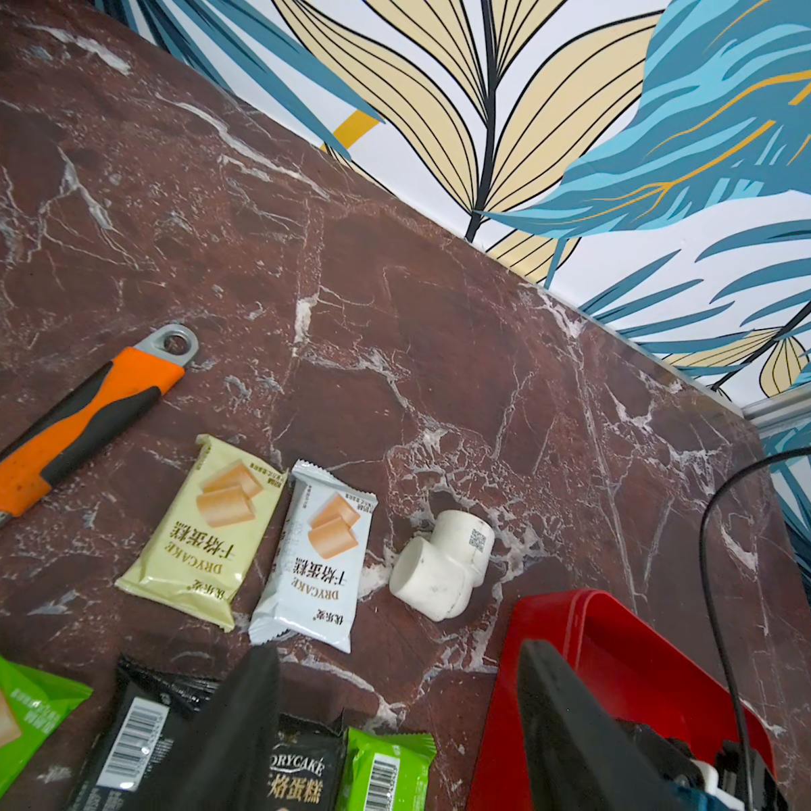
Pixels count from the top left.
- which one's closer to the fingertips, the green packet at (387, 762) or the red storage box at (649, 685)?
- The green packet.
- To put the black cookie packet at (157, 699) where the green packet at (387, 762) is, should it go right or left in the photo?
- Right.
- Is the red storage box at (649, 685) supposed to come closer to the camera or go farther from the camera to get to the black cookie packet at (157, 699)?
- Closer.
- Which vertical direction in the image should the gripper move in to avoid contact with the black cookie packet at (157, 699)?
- Up.
